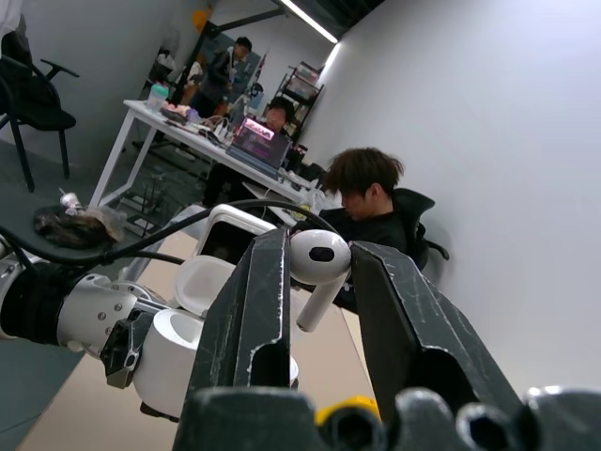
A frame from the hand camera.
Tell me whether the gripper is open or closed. The gripper is partly open, with its jaws closed on a white earbud.
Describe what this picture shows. A dark gripper holds a white earbud near a white case and another robot arm, with people sitting and standing around a desk with a laptop in an office behind.
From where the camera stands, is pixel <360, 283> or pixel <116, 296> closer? pixel <360, 283>
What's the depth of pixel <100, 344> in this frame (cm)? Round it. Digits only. 26
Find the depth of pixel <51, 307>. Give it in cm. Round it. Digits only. 27
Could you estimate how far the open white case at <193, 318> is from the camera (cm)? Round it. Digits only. 21
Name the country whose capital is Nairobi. Nairobi is the capital of Kenya.
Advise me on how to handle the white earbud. Grip it gently and avoid squeezing hard.
